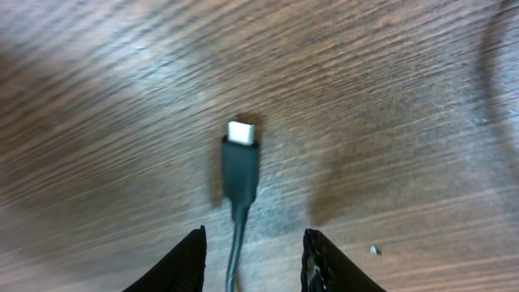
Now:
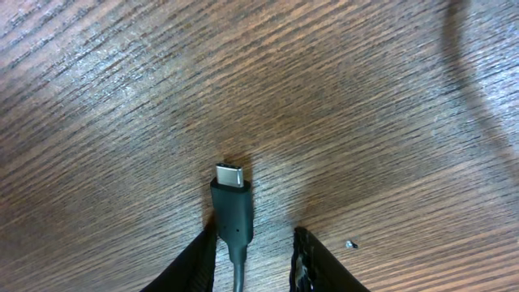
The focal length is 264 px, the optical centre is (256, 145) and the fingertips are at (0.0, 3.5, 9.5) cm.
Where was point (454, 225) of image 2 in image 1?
[476, 244]
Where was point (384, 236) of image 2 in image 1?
[408, 247]
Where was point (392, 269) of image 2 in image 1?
[411, 279]
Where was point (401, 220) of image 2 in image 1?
[425, 233]
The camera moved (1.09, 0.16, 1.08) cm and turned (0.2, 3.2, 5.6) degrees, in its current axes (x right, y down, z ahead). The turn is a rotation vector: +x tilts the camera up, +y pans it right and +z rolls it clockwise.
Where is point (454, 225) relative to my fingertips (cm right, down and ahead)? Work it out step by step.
Same point in image 1: (476, 244)
Lens distortion: small
Without the rotation = (476, 244) rotated by (-0.2, -3.2, -5.6) degrees = (460, 220)
Parallax in x = 460 - 454 = 6 px, too small to triangulate
Depth by eye ≈ 9.0 cm
Right of the camera = (x - centre x) · depth / focal length = (454 - 256) · 9.0 / 264 = 6.8 cm
Down from the camera = (y - centre y) · depth / focal length = (225 - 145) · 9.0 / 264 = 2.7 cm
From the fingertips = (right, down, depth) - fingertips = (6.8, 2.7, 9.0) - (0.0, 3.5, 9.5) = (6.8, -0.8, -0.5) cm
Between the fingers? no
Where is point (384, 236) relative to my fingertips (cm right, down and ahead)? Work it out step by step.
Same point in image 1: (408, 247)
Lens distortion: small
Without the rotation = (408, 247) rotated by (-0.2, -3.2, -5.6) degrees = (398, 231)
Parallax in x = 398 - 384 = 14 px
Pixels from centre = 398 - 256 = 142 px
Depth = (focal length · move right - pixels from centre · move ahead) / parallax = (264 · 1.09 - 142 · 1.08) / 14 = (287.76 - 153.36) / 14 = 134.4 / 14 = 9.6 cm
Right of the camera = (x - centre x) · depth / focal length = (384 - 256) · 9.6 / 264 = 4.7 cm
Down from the camera = (y - centre y) · depth / focal length = (236 - 145) · 9.6 / 264 = 3.3 cm
From the fingertips = (right, down, depth) - fingertips = (4.7, 3.3, 9.6) - (0.0, 3.5, 9.5) = (4.7, -0.2, 0.1) cm
Between the fingers? maybe
